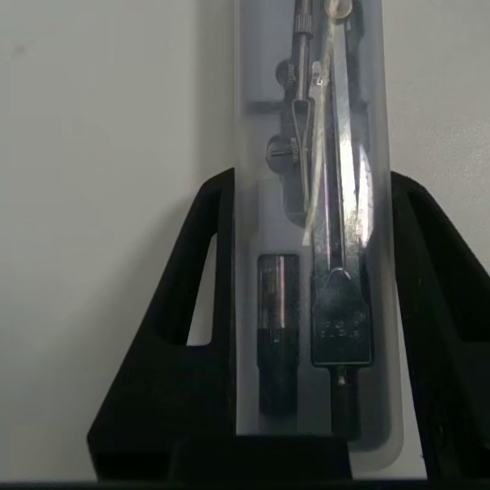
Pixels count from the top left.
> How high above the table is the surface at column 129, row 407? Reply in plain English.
Its height is 6.6cm.
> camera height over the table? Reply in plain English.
The camera is at 14.2cm.
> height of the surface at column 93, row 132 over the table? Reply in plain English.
It's 0.0cm up.
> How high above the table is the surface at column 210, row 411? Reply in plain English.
Its height is 6.7cm.
